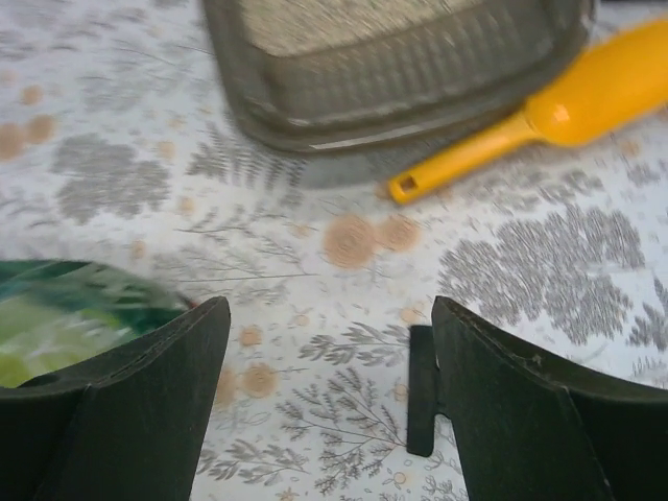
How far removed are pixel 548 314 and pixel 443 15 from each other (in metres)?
0.233

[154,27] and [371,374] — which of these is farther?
[154,27]

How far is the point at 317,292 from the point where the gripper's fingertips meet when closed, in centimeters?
20.0

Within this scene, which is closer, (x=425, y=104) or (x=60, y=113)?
(x=425, y=104)

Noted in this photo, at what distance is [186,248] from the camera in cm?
37.1

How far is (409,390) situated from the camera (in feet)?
1.074

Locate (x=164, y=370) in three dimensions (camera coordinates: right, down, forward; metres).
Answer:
(-0.039, 0.026, 0.093)

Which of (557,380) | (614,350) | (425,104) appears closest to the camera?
(557,380)

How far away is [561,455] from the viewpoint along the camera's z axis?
0.213ft

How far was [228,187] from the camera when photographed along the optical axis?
1.212 ft

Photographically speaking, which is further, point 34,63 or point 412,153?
point 34,63

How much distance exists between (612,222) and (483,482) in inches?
11.61

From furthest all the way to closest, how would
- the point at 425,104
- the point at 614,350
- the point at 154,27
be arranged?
the point at 154,27, the point at 614,350, the point at 425,104

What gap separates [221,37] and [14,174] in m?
0.283

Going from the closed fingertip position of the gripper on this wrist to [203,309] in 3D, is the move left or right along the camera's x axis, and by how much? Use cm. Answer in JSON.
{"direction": "left", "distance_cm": 4.0}

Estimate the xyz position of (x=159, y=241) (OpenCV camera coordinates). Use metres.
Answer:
(-0.161, -0.012, 0.376)

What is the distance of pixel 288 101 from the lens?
27.4 centimetres

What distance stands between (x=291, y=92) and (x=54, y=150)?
279 mm

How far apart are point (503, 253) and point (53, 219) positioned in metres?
0.416

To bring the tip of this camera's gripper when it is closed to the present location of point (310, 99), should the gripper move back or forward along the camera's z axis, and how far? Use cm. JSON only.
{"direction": "forward", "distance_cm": 12.7}

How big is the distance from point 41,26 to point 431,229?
1.458 feet

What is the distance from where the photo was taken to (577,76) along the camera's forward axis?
0.278 metres

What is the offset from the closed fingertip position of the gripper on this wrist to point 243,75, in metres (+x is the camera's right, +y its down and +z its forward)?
(-0.059, -0.140, 0.125)

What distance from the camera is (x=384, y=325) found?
338 millimetres

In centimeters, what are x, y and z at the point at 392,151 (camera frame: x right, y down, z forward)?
(5.0, -8.8, 34.8)

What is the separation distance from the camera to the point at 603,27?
0.329 m

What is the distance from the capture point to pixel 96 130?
396 mm
